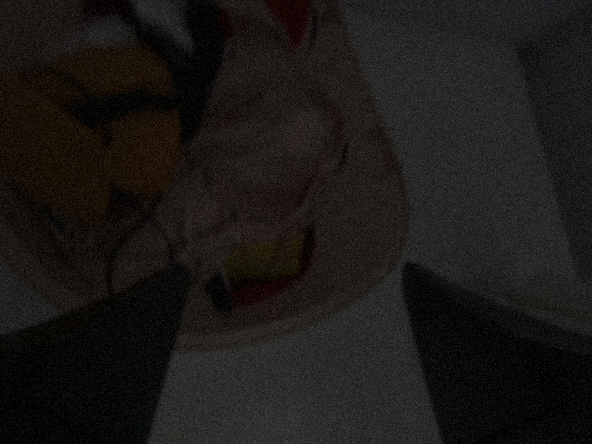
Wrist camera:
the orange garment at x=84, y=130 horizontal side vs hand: Left
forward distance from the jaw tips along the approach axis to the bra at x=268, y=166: 16 centimetres
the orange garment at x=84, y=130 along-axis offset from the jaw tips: 11 centimetres
